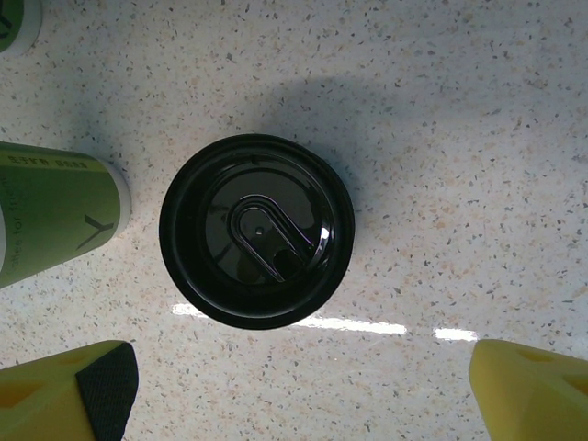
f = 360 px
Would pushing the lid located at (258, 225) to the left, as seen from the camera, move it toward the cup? Yes
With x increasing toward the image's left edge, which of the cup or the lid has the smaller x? The lid
